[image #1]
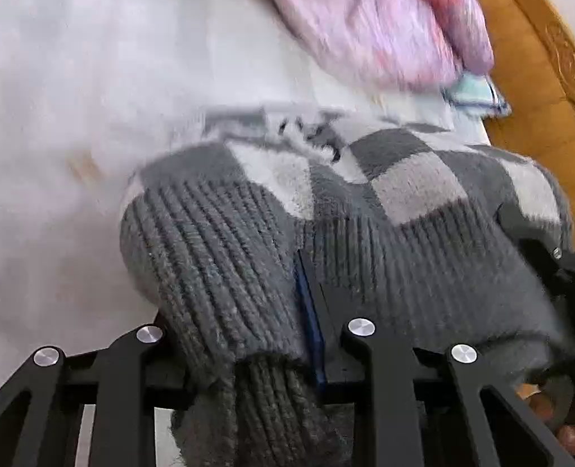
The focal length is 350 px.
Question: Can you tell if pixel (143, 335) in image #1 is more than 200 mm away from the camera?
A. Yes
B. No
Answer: B.

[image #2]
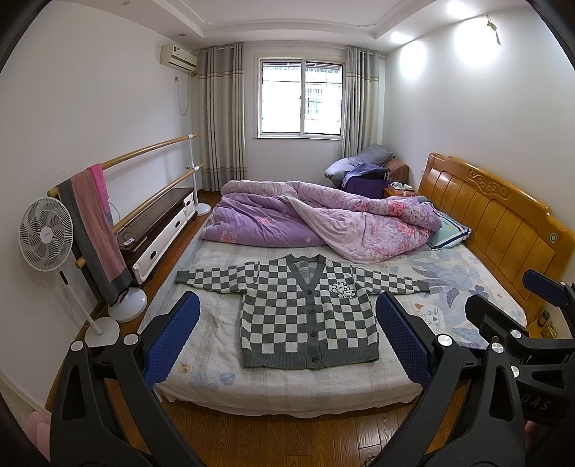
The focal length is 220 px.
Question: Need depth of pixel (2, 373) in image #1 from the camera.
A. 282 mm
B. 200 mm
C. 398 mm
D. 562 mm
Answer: B.

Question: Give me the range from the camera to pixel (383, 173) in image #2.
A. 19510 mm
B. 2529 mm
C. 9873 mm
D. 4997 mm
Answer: B.

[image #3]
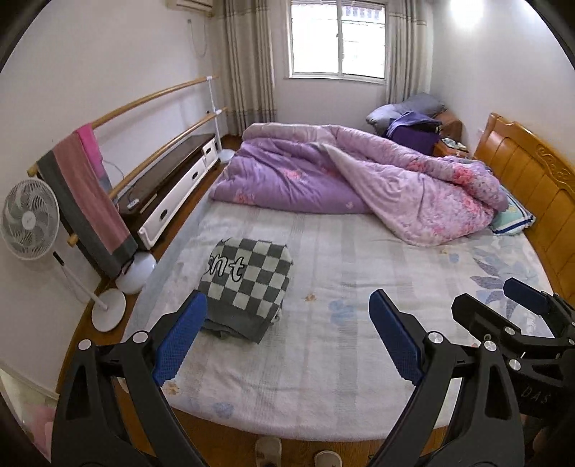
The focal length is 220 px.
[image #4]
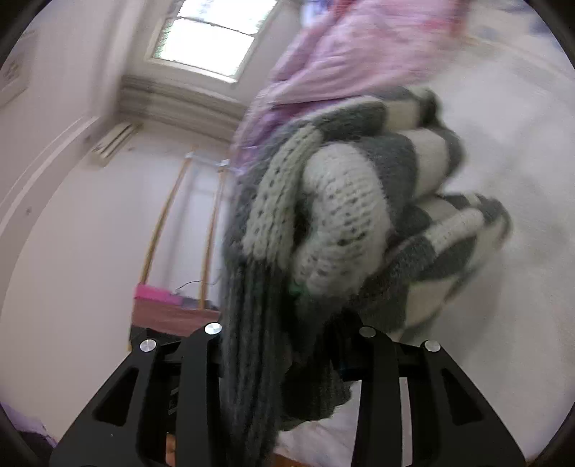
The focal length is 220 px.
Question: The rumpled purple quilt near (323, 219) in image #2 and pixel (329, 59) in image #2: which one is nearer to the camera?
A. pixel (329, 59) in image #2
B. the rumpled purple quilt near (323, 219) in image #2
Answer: B.

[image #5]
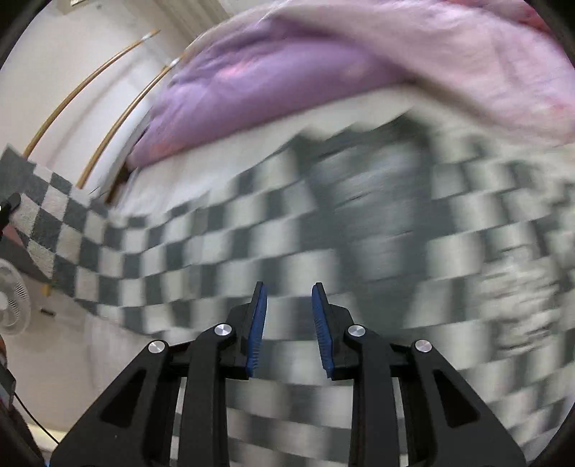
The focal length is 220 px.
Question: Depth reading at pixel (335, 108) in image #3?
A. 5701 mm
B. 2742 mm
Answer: B.

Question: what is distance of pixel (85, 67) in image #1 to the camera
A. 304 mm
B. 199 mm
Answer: A.

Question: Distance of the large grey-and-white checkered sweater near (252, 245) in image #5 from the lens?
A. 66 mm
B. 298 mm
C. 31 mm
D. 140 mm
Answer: B.

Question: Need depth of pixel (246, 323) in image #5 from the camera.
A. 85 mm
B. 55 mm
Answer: A.

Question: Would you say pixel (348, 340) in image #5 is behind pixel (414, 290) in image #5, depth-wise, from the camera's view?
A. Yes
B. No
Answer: B.

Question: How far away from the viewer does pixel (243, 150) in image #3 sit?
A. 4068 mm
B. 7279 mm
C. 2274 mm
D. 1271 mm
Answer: D.

